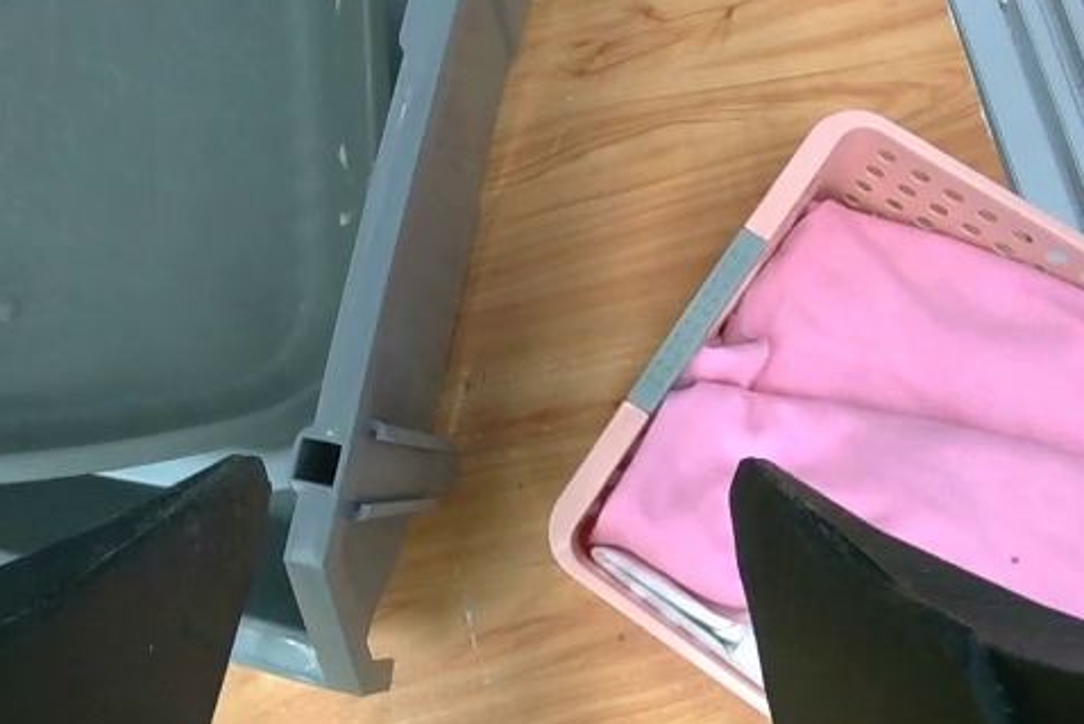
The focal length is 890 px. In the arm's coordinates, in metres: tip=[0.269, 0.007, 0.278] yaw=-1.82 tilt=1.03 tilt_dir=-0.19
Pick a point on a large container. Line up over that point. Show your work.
Large container: pixel (366, 464)
Going straight down, the gripper lands at: (564, 495)
Offset right in the image ≈ -0.056 m
Offset up in the image ≈ 0.008 m
Image right, in the arm's axes = (cos(yaw), sin(yaw)) = (cos(-1.82), sin(-1.82)) = (-0.247, -0.969)
Image up, in the arm's axes = (-sin(yaw), cos(yaw)) = (0.969, -0.247)
Move = offset right × image right + offset up × image up = -0.056 × (-0.247, -0.969) + 0.008 × (0.969, -0.247) = (0.022, 0.052) m
Target = tip + move = (0.269, 0.007) + (0.022, 0.052) = (0.291, 0.059) m
Distance to move = √(0.022² + 0.052²) = 0.056 m
Lined up to begin with (within 0.02 m)? 0.056 ≥ 0.02, so no
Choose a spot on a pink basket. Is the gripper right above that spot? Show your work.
Pink basket: pixel (860, 162)
Going straight down, the gripper lands at: (564, 495)
Offset right in the image ≈ 0.120 m
Offset up in the image ≈ 0.135 m
Image right, in the arm's axes = (cos(yaw), sin(yaw)) = (cos(-1.82), sin(-1.82)) = (-0.247, -0.969)
Image up, in the arm's axes = (-sin(yaw), cos(yaw)) = (0.969, -0.247)
Move = offset right × image right + offset up × image up = 0.120 × (-0.247, -0.969) + 0.135 × (0.969, -0.247) = (0.101, -0.150) m
Target = tip + move = (0.269, 0.007) + (0.101, -0.150) = (0.370, -0.143) m
Distance to move = √(0.101² + (-0.150)²) = 0.181 m
Lined up (within 0.02 m)? 0.181 ≥ 0.02, so no
